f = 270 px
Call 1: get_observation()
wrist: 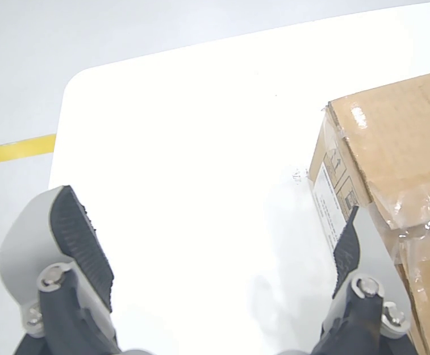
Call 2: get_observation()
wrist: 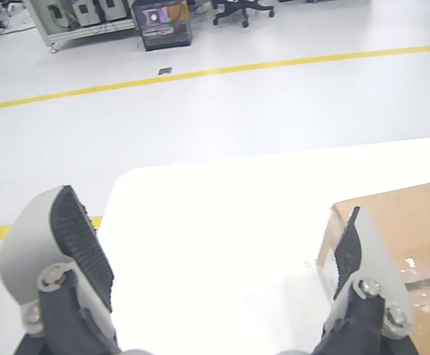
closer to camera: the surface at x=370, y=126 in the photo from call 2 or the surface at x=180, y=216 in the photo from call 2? the surface at x=180, y=216 in the photo from call 2
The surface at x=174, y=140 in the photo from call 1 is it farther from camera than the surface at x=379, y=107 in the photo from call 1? yes
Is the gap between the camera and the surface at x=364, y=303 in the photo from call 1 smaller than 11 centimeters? yes
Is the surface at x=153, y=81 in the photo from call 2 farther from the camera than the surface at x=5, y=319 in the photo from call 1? yes
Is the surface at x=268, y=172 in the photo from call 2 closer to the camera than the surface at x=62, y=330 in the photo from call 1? no
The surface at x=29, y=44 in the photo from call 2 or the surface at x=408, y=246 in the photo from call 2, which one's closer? the surface at x=408, y=246 in the photo from call 2
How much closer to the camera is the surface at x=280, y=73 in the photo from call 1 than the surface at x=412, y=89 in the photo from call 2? 148.9 centimeters
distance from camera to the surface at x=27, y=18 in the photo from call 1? approx. 178.9 centimeters
